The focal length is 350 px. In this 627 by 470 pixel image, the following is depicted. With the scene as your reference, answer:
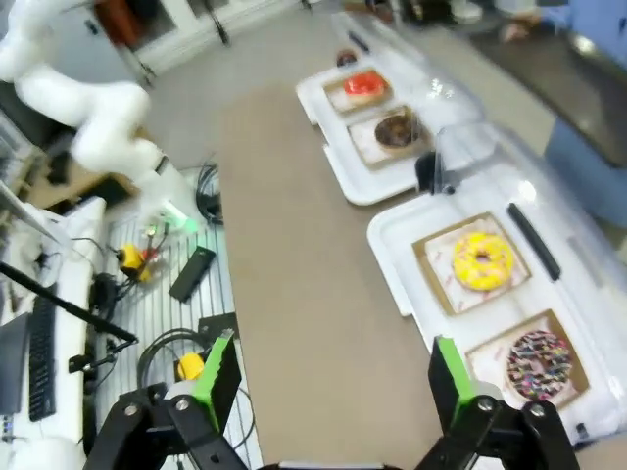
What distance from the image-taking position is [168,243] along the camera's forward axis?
3.093 ft

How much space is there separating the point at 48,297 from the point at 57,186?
7.702 ft

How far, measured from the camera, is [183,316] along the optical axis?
80.1 cm

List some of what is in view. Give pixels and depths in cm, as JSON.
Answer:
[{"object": "yellow donut", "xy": [482, 262], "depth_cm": 47.6}, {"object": "sprinkled donut", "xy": [536, 363], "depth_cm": 37.5}]

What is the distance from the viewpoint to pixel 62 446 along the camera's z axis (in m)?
0.28

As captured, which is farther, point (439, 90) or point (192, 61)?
point (192, 61)

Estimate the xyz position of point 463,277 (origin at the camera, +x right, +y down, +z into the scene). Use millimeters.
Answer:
(212, 48, 473)

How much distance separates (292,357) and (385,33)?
23.57 inches

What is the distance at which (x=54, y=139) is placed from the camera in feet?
11.80

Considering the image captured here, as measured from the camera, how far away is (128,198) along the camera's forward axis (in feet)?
7.74

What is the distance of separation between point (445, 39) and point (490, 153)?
8.798ft

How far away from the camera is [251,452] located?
58.8 cm

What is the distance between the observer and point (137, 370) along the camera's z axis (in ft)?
2.37

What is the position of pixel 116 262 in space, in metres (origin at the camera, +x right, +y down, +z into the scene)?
(-0.588, 0.058, 0.945)

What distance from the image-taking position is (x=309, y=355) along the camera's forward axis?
1.702 feet

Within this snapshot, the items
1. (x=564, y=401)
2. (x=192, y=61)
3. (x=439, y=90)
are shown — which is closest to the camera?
(x=564, y=401)

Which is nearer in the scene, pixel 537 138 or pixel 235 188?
pixel 235 188

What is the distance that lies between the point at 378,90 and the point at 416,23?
2.61 metres
